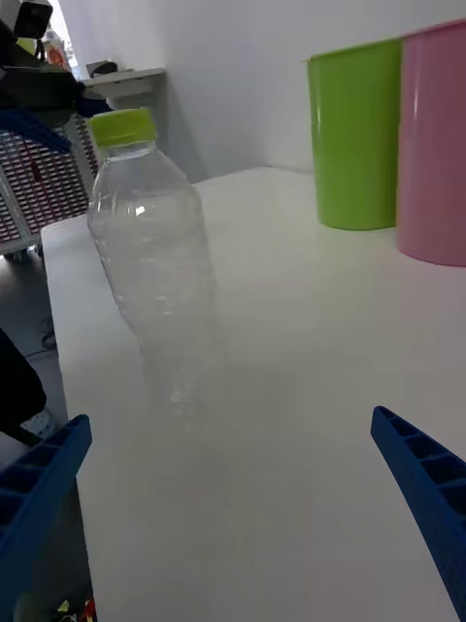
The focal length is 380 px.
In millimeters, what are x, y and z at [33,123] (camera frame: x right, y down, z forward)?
(-208, -202, 401)

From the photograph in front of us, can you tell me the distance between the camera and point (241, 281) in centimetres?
46.2

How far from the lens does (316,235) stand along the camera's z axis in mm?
553

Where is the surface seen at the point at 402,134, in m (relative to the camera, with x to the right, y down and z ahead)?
(0.185, -0.191, 0.403)

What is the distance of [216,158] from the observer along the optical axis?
130.0 cm

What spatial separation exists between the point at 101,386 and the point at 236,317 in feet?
0.480

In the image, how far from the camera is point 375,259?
1.489 ft

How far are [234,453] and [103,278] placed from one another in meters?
0.371

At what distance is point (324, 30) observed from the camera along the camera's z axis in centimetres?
71.7

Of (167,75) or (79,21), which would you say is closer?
(167,75)

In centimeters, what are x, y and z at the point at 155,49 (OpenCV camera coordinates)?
(-28.0, -101.1, 144.0)

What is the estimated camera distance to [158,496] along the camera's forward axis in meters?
0.229

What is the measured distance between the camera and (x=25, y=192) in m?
2.665

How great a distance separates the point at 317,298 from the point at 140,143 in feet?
0.852

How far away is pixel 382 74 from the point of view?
17.00 inches

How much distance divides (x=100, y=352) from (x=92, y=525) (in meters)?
0.186

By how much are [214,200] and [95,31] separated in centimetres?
190.4

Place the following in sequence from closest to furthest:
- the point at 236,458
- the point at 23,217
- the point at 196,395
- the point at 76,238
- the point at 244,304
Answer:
the point at 236,458
the point at 196,395
the point at 244,304
the point at 76,238
the point at 23,217

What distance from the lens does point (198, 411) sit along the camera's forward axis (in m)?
0.286

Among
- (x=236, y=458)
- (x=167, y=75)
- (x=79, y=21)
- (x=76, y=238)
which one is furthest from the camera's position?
(x=79, y=21)

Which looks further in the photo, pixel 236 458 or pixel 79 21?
pixel 79 21

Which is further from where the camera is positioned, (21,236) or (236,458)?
(21,236)

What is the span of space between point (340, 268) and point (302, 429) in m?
0.246
